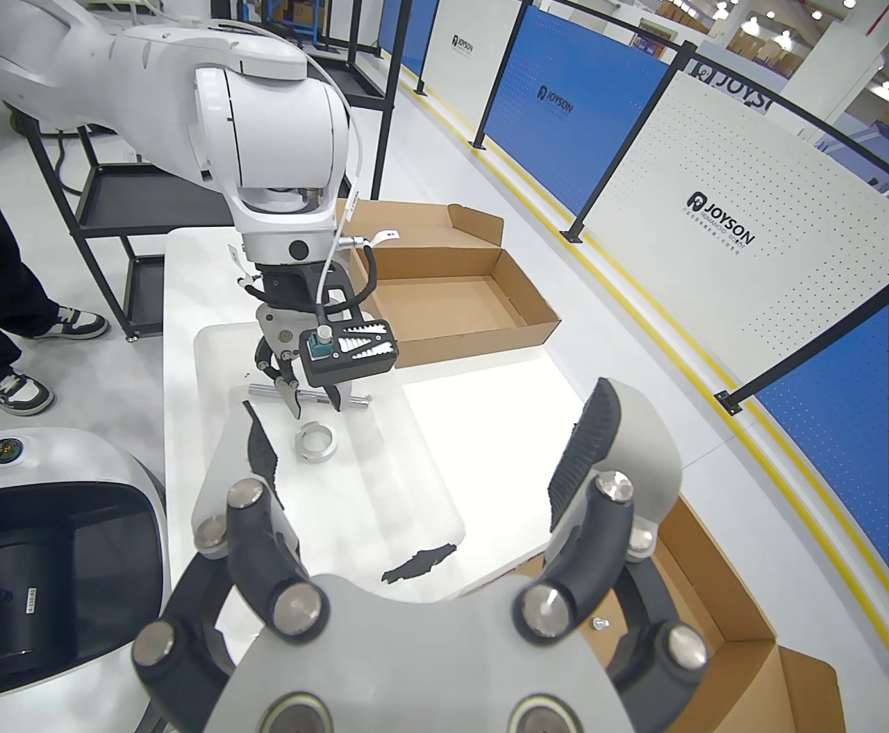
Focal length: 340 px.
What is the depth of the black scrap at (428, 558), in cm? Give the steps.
Actual span ≈ 6.2 cm
Endpoints: (388, 584), (452, 544)
Span in the image = √((452 - 388)² + (584 - 544)²) = 75 px
Distance from the camera = focal length × actual span / span in the image = 340 × 6.2 / 75 = 28.1 cm
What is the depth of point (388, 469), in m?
0.408
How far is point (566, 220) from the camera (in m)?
2.541
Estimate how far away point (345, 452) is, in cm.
40.9
